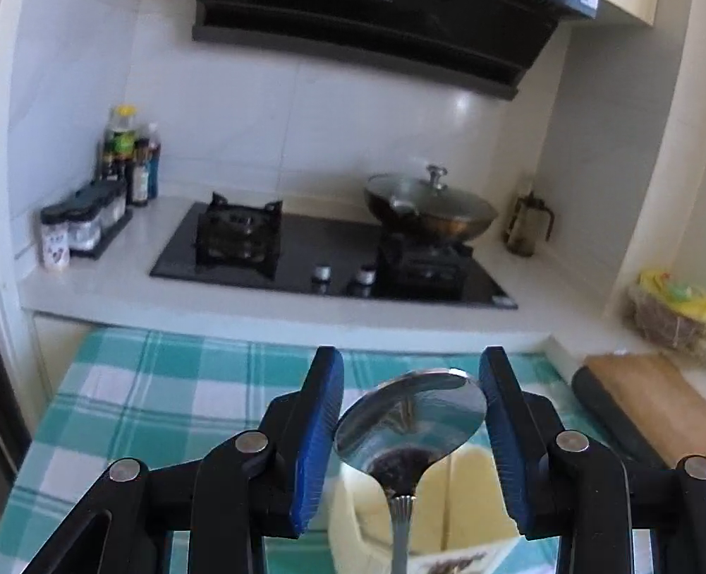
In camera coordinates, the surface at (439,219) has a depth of 850 millimeters.
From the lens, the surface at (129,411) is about 523 millimeters away.
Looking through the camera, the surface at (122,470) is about 70 millimeters away.
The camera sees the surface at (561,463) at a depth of 70 millimeters.
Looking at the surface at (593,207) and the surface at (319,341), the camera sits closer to the surface at (319,341).
